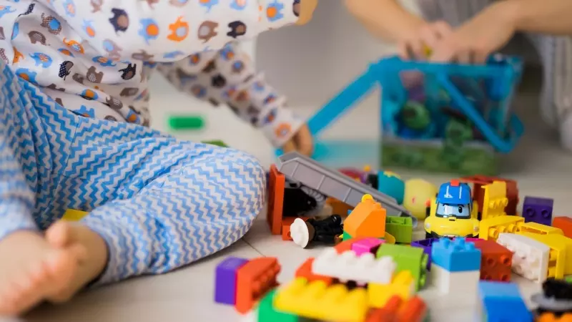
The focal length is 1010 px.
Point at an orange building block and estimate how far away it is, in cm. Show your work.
Location: (275, 199)
Edge pixels: (274, 234), (275, 164)
Apparent size = √((275 − 274)² + (234 − 164)²) = 70 px
Actual size ≈ 5.4 cm
Depth = focal length × actual size / apparent size = 1010 × 5.4 / 70 = 77.9 cm
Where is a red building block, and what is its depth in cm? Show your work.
Location: (255, 281)
Edge pixels: (237, 310), (272, 257)
Apparent size = √((272 − 237)² + (310 − 257)²) = 64 px
Actual size ≈ 4.1 cm
Depth = focal length × actual size / apparent size = 1010 × 4.1 / 64 = 64.7 cm
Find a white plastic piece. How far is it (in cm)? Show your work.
Location: (354, 267)
Edge pixels: (313, 262), (394, 270)
Apparent size = √((394 − 313)² + (270 − 262)²) = 81 px
Actual size ≈ 5.1 cm
Depth = focal length × actual size / apparent size = 1010 × 5.1 / 81 = 63.6 cm
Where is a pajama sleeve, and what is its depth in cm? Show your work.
Location: (236, 90)
Edge pixels: (160, 64), (299, 127)
Apparent size = √((299 − 160)² + (127 − 64)²) = 153 px
Actual size ≈ 14.6 cm
Depth = focal length × actual size / apparent size = 1010 × 14.6 / 153 = 96.4 cm
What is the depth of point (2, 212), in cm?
63.5
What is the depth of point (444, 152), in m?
1.017
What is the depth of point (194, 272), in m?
0.706
